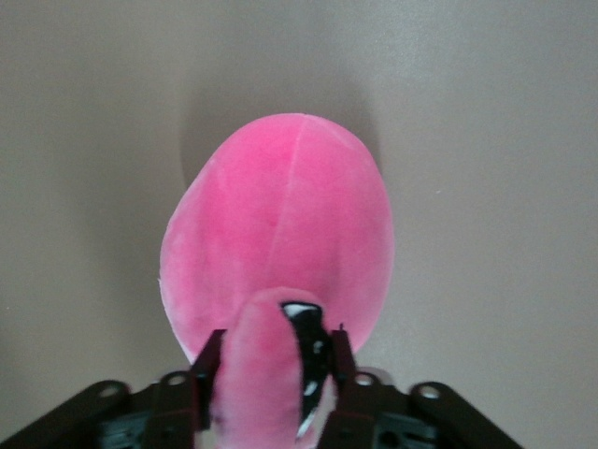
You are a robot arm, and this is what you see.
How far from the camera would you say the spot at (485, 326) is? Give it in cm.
approx. 30 centimeters
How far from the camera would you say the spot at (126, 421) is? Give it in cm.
approx. 11 centimeters
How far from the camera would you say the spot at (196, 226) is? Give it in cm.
approx. 17 centimeters
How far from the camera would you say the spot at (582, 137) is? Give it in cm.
approx. 24 centimeters
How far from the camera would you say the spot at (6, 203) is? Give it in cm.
approx. 32 centimeters
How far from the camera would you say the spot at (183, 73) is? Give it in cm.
approx. 26 centimeters
